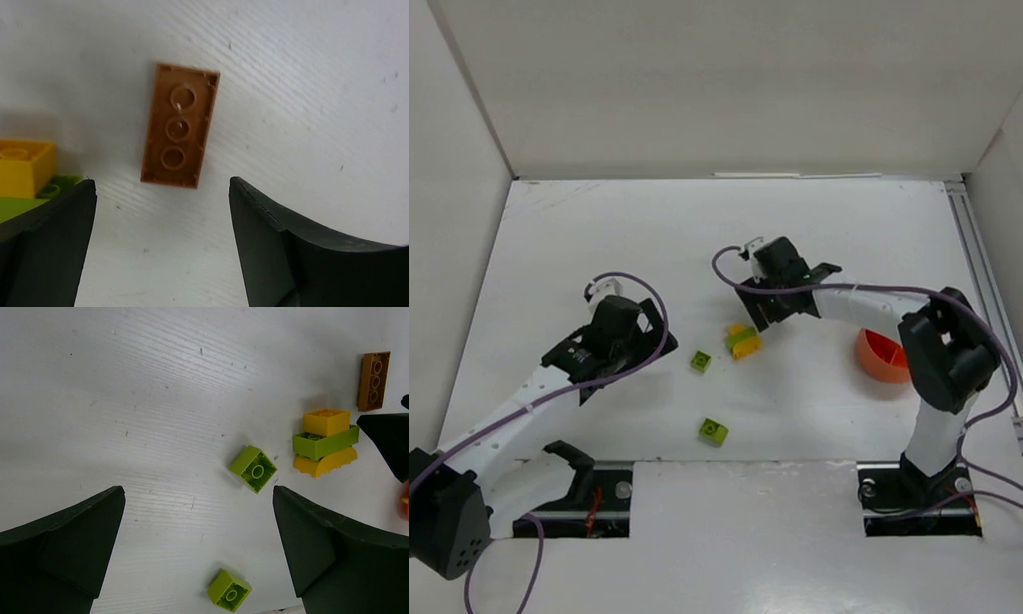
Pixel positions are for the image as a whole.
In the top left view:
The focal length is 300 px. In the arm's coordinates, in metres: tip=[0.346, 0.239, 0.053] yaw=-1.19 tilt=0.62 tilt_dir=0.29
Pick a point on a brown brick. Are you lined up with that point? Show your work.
Brown brick: at (179, 124)
Spot straight below the gripper: (161, 168)
Gap right in the image: about 0.010 m
Gap up in the image: about 0.026 m
Image right, in the arm's axes = (cos(yaw), sin(yaw)) = (cos(-1.19), sin(-1.19)) = (0.372, -0.928)
Image up, in the arm's axes = (-sin(yaw), cos(yaw)) = (0.928, 0.372)
Move = gap right * image right + gap up * image up = 0.010 * (0.372, -0.928) + 0.026 * (0.928, 0.372) = (0.028, 0.000) m
Goal = tip + move = (0.346, 0.239) + (0.028, 0.000) = (0.374, 0.239) m
Length of the move = sqrt(0.028^2 + 0.000^2) = 0.028 m
Lined up (within 0.02 m)? 0.028 >= 0.02, so no
